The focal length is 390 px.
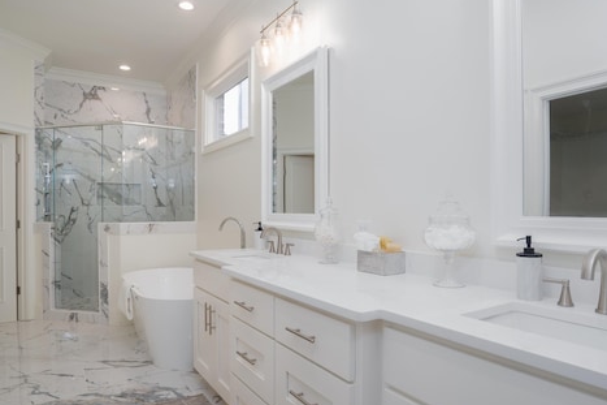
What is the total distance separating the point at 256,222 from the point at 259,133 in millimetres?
639

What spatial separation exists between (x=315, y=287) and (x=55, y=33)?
13.3 feet

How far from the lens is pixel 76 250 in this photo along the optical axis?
4.31 metres

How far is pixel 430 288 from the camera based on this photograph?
1308mm

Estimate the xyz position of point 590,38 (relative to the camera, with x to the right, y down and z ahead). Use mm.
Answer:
(816, -463, 1100)

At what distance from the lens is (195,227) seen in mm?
4439

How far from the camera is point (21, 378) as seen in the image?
8.85 feet

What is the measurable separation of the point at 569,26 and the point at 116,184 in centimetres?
427

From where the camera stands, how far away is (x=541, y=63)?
1213 millimetres

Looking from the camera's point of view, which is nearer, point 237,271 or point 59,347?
point 237,271

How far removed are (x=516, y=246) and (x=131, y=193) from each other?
4.06m

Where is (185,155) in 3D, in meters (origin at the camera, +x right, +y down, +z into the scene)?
(-1.31, -0.51, 4.49)

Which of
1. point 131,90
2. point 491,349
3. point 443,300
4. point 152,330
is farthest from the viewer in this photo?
point 131,90

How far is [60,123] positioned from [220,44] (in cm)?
257

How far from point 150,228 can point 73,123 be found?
1878 millimetres

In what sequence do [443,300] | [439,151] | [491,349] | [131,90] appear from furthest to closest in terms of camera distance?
[131,90] > [439,151] > [443,300] > [491,349]

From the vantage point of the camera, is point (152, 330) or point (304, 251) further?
point (152, 330)

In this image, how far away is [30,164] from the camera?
430 cm

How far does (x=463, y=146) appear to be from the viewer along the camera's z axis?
141 centimetres

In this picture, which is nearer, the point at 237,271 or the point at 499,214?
the point at 499,214

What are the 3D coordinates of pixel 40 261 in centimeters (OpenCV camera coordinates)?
(-279, 63, 432)

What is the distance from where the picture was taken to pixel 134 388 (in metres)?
2.51

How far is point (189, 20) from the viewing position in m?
3.65
